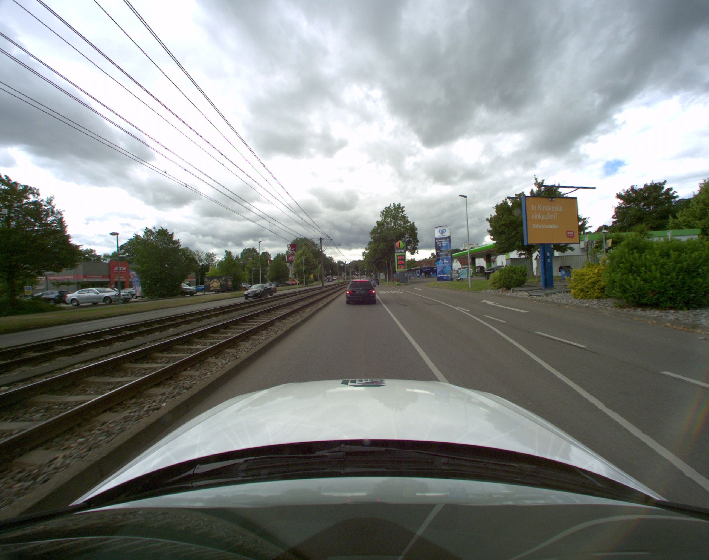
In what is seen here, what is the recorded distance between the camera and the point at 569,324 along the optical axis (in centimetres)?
760

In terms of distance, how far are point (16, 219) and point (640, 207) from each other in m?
70.7

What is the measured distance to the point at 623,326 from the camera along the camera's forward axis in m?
6.89

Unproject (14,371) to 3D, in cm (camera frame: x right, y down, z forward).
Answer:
(-638, 170, 491)

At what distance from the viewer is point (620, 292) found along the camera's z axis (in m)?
8.53

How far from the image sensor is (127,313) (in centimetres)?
1782

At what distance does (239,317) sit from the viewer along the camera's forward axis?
10906 mm

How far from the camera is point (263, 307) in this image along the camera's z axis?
1484 centimetres

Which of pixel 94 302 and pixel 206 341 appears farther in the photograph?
pixel 94 302

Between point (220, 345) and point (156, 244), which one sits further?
point (156, 244)

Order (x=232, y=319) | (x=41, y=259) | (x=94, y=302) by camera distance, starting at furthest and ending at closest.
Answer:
1. (x=94, y=302)
2. (x=41, y=259)
3. (x=232, y=319)

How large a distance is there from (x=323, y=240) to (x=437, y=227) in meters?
16.0

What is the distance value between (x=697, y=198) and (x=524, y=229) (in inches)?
1384

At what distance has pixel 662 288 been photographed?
7.67 metres

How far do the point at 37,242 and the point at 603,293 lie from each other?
31.2m

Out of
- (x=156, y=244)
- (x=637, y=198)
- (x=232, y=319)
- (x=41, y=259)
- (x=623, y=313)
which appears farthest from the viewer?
(x=637, y=198)

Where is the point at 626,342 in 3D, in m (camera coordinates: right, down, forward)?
(5.64, 1.34, 5.60)

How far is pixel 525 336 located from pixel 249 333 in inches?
279

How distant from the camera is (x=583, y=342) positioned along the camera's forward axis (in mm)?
5830

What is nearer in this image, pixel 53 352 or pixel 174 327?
pixel 53 352

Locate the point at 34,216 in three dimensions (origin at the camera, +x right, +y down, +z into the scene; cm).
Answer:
(-2157, -409, 1763)

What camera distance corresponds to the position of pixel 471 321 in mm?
8903

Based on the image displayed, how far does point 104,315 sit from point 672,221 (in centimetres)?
5753
